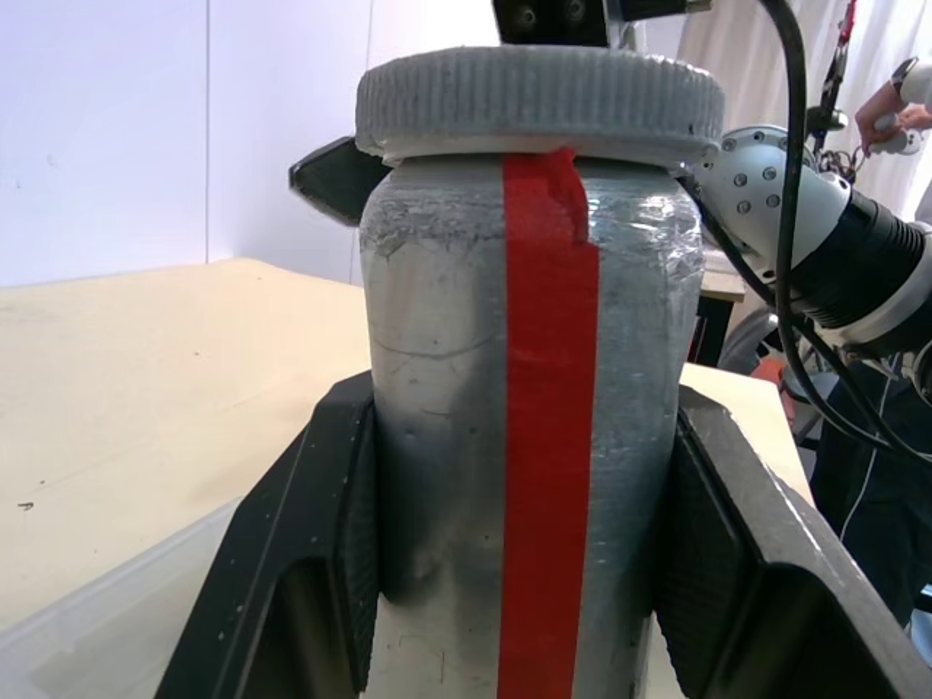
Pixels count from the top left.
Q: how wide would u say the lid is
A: 11 millimetres
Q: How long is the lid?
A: 45 millimetres
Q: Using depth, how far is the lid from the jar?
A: 36 millimetres
